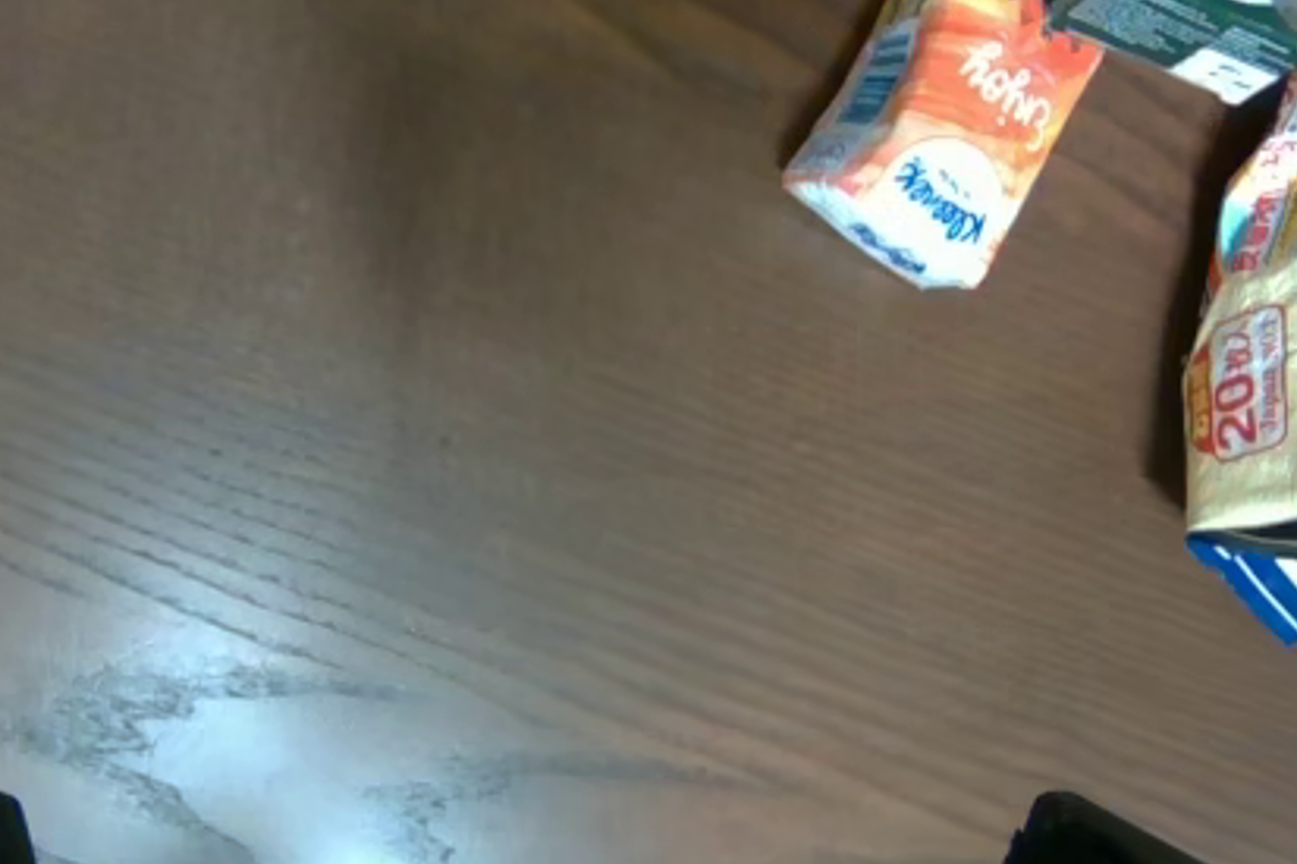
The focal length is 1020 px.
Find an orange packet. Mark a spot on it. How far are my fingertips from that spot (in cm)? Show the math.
Where the fingertips would meet: pixel (503, 853), depth ≈ 9.5 cm
Orange packet: pixel (921, 158), depth ≈ 24.4 cm
Forward = object depth − fingertip depth = 24.4 − 9.5 = 14.9 cm
Right of the fingertips ≈ 9.9 cm
Down from the fingertips ≈ -11.4 cm
Distance = √(forward² + right² + down²) = √(14.9² + 9.9² + (-11.4)²) = 21.2 cm
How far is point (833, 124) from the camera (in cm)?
26.1
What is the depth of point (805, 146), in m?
0.267
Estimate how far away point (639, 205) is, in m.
0.273
